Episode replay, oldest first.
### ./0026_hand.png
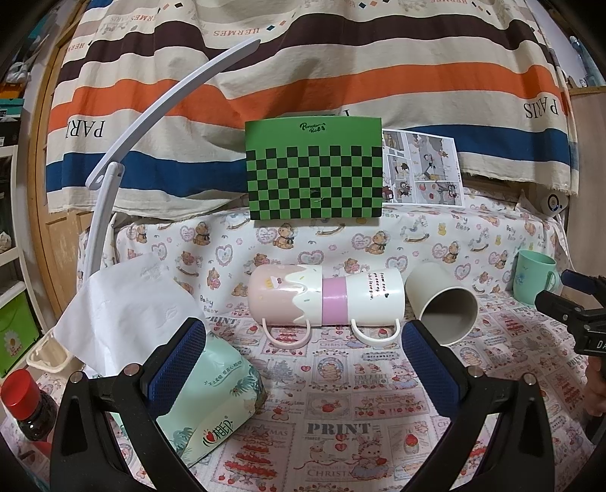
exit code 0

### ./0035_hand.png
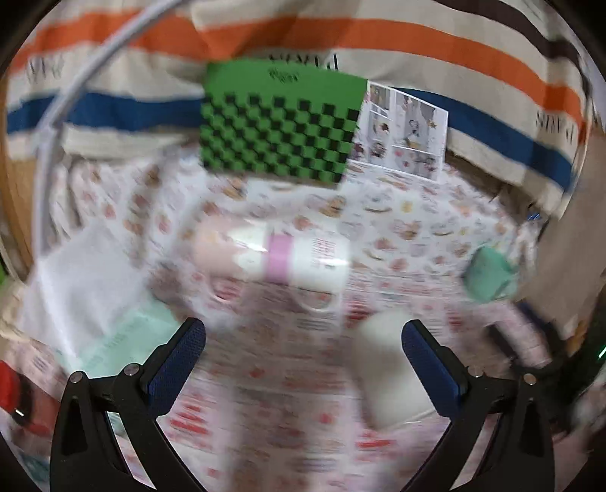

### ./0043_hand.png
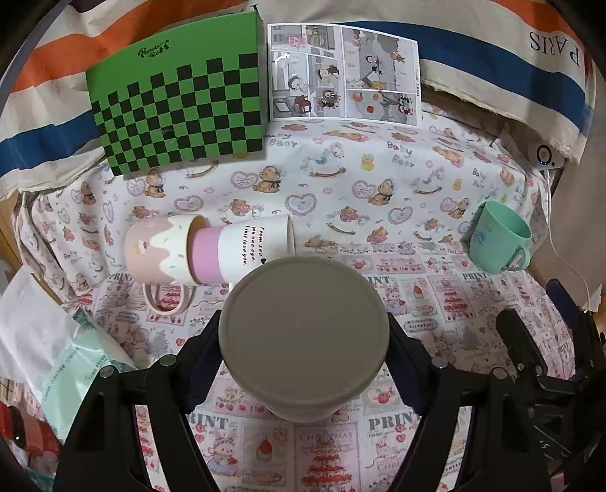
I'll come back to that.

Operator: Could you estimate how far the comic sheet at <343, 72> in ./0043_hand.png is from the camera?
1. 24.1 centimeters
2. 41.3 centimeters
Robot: 1
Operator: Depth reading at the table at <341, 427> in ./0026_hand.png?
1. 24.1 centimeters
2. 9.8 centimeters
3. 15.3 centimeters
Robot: 3
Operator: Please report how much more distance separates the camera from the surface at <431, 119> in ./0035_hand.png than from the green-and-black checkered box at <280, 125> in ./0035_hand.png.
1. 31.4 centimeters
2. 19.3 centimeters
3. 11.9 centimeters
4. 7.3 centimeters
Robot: 3
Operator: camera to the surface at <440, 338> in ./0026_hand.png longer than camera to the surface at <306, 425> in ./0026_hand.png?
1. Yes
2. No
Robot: 1
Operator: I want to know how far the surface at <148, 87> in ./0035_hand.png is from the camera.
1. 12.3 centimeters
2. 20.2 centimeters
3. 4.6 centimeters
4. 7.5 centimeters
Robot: 2
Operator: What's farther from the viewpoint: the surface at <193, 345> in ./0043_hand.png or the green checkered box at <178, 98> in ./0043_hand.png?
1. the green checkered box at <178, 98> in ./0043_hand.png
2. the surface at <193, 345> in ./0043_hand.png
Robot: 1
